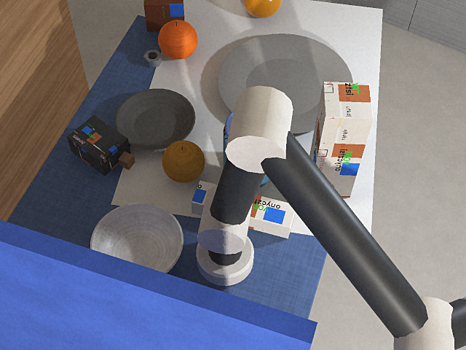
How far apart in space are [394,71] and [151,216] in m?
1.483

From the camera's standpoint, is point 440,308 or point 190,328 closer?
point 190,328

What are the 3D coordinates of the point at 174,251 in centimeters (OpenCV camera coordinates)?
(-9.4, 12.2, 103.0)

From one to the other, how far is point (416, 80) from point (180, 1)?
1230 mm

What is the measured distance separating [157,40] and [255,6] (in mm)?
214

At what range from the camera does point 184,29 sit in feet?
4.101

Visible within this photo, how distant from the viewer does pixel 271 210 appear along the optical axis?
1.055m

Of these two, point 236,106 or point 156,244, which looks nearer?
point 236,106

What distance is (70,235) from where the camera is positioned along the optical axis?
1.066 meters

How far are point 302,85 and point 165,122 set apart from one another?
0.280 metres

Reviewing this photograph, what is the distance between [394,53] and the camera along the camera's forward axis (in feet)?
7.682

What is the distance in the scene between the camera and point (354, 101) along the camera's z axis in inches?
37.76

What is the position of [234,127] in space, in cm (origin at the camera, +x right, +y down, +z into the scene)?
(0.2, -5.4, 73.1)

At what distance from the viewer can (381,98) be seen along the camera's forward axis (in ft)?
7.270

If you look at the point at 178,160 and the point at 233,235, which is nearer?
the point at 233,235

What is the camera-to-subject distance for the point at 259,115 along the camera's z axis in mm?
724

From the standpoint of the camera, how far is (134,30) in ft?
4.425
